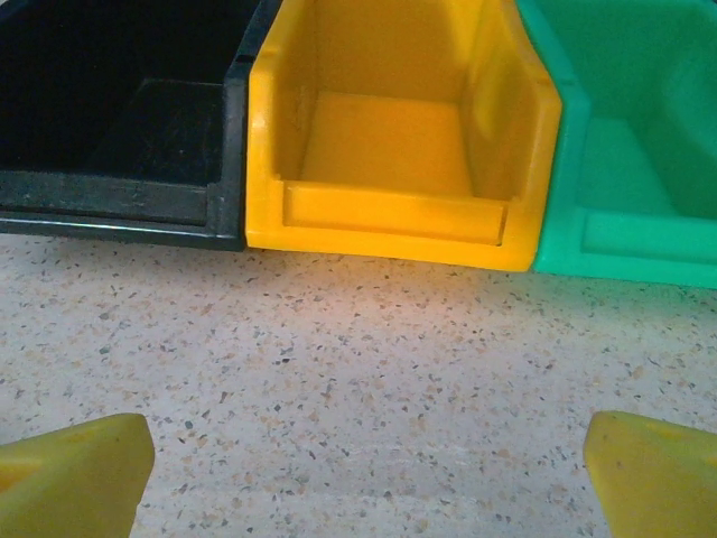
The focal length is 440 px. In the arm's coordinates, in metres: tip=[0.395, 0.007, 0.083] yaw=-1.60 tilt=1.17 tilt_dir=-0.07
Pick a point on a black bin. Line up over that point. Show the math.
Black bin: pixel (124, 123)
Spot straight below the gripper: (350, 513)
Error right in the image ~ -0.143 m
Error up in the image ~ 0.214 m
Image right, in the arm's axes = (cos(yaw), sin(yaw)) = (cos(-1.60), sin(-1.60)) = (-0.029, -1.000)
Image up, in the arm's axes = (-sin(yaw), cos(yaw)) = (1.000, -0.029)
Move = error right * image right + error up * image up = -0.143 * (-0.029, -1.000) + 0.214 * (1.000, -0.029) = (0.218, 0.137) m
Target = tip + move = (0.395, 0.007) + (0.218, 0.137) = (0.613, 0.144) m
Length of the move = sqrt(0.218**2 + 0.137**2) = 0.257 m
Lined up before moving (within 0.02 m)? 0.257 >= 0.02, so no
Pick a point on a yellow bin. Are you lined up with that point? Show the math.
Yellow bin: pixel (402, 145)
Spot straight below the gripper: (350, 513)
Error right in the image ~ 0.031 m
Error up in the image ~ 0.204 m
Image right, in the arm's axes = (cos(yaw), sin(yaw)) = (cos(-1.60), sin(-1.60)) = (-0.029, -1.000)
Image up, in the arm's axes = (-sin(yaw), cos(yaw)) = (1.000, -0.029)
Move = error right * image right + error up * image up = 0.031 * (-0.029, -1.000) + 0.204 * (1.000, -0.029) = (0.203, -0.037) m
Target = tip + move = (0.395, 0.007) + (0.203, -0.037) = (0.598, -0.030) m
Length of the move = sqrt(0.203**2 + (-0.037)**2) = 0.206 m
Lined up (within 0.02 m)? 0.206 >= 0.02, so no
